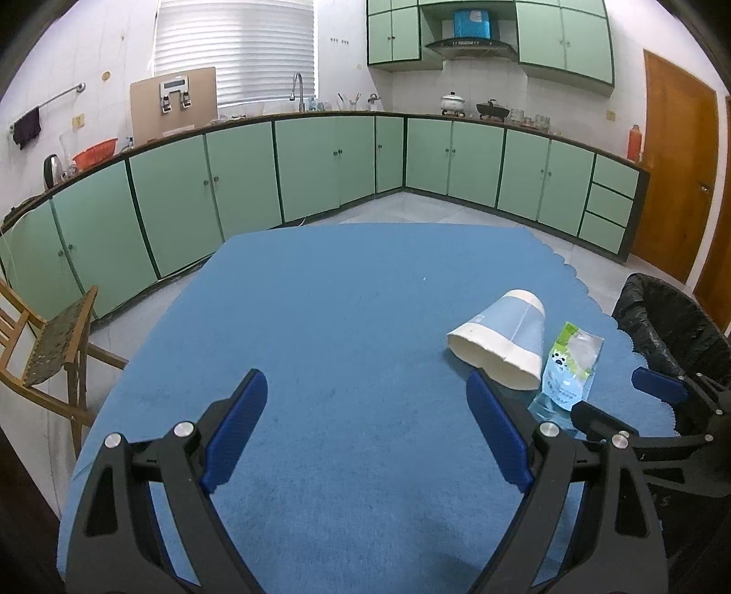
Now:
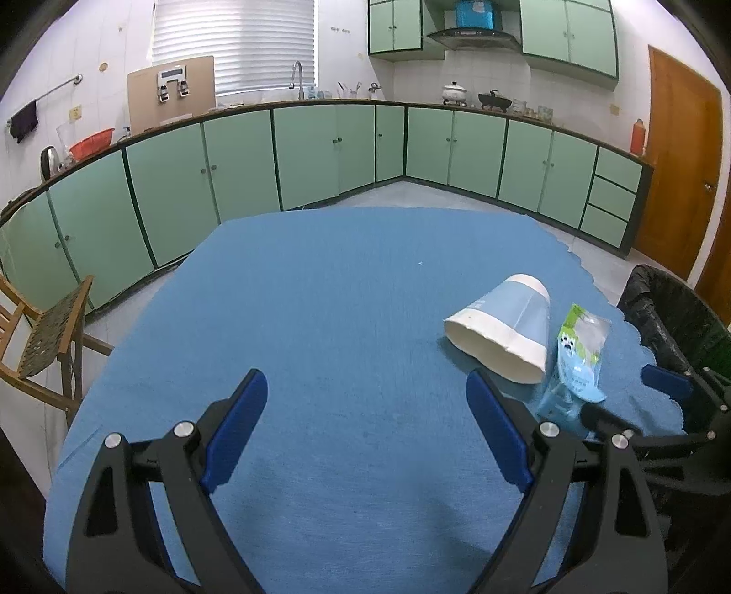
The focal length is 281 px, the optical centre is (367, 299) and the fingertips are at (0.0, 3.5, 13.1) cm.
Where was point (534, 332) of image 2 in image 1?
[530, 343]
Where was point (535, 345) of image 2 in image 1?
[531, 355]
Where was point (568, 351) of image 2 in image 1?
[558, 366]
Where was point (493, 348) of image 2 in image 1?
[492, 358]
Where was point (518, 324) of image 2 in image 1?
[515, 336]
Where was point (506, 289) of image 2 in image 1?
[504, 304]
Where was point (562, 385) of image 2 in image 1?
[546, 396]
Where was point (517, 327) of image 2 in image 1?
[514, 339]
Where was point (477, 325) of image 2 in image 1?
[478, 338]
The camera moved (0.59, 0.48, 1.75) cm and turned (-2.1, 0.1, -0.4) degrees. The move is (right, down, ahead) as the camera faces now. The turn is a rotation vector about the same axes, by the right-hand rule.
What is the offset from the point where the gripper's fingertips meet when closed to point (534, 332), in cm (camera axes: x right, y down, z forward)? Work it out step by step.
Match in image 1: (530, 343)
Lens distortion: too large to triangulate
Depth ~ 17.6 cm
Right of the camera ~ 12.0 cm
Down from the camera ~ 2.4 cm
Offset = (right, down, depth) - fingertips = (12.0, 2.4, 17.6) - (0.0, 3.5, 13.1) = (12.0, -1.1, 4.5) cm
Between the fingers? no
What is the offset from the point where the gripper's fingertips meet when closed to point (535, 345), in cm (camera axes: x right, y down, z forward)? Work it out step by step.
Match in image 1: (531, 355)
Lens distortion: too large to triangulate
Depth ~ 17.0 cm
Right of the camera ~ 11.7 cm
Down from the camera ~ 3.2 cm
Offset = (right, down, depth) - fingertips = (11.7, 3.2, 17.0) - (0.0, 3.5, 13.1) = (11.7, -0.3, 3.9) cm
Between the fingers? no
